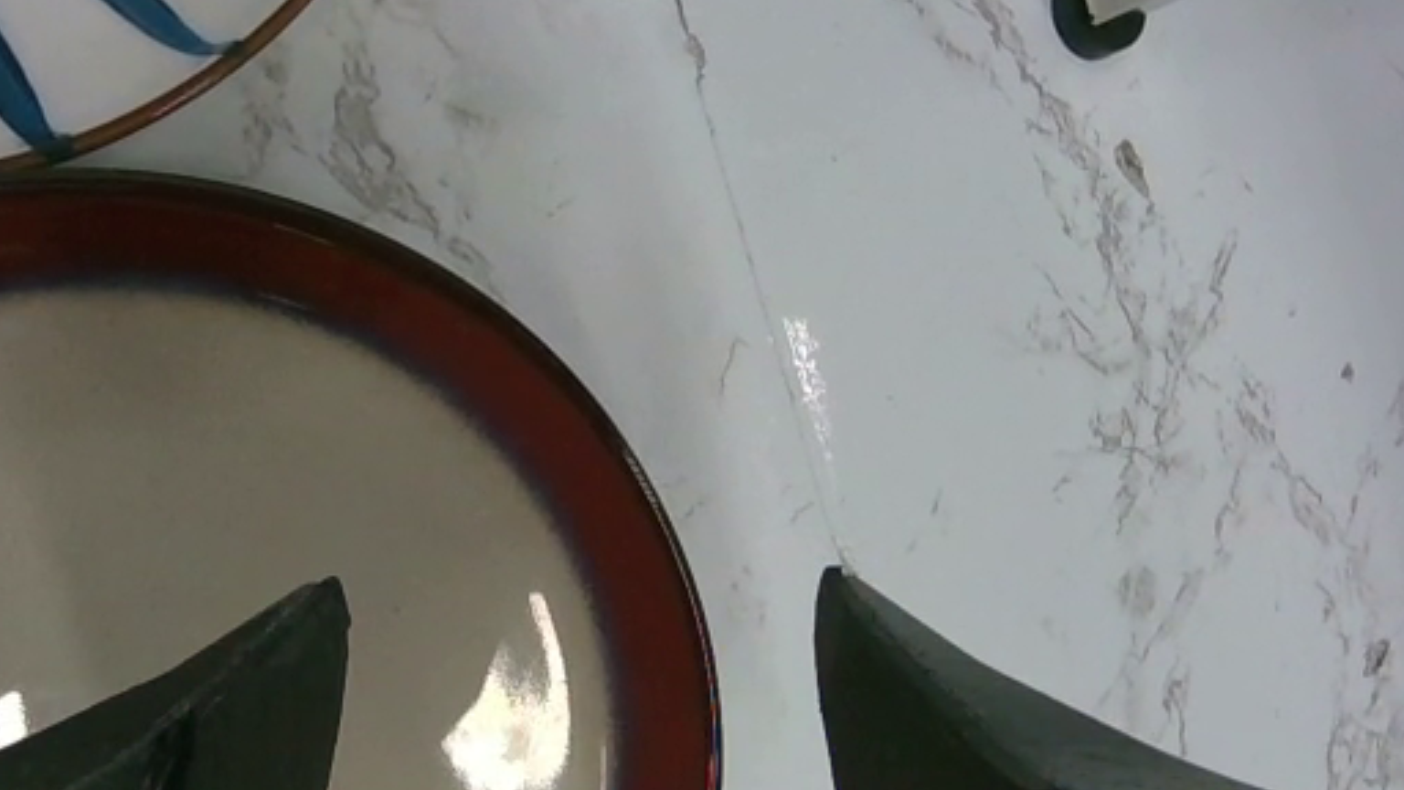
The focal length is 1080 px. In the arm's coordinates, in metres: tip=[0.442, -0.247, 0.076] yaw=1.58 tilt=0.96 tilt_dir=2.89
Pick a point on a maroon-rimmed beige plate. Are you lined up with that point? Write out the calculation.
Maroon-rimmed beige plate: pixel (28, 429)
Where the gripper would land if it went straight down: (480, 584)
Gap right in the image ≈ -0.075 m
Gap up in the image ≈ 0.027 m
Image right, in the arm's axes = (cos(yaw), sin(yaw)) = (cos(1.58), sin(1.58)) = (-0.009, 1.000)
Image up, in the arm's axes = (-sin(yaw), cos(yaw)) = (-1.000, -0.009)
Move = gap right × image right + gap up × image up = -0.075 × (-0.009, 1.000) + 0.027 × (-1.000, -0.009) = (-0.026, -0.075) m
Target = tip + move = (0.442, -0.247) + (-0.026, -0.075) = (0.416, -0.322) m
Length of the move = √((-0.026)² + (-0.075)²) = 0.079 m
Lined up (within 0.02 m)? 0.079 ≥ 0.02, so no
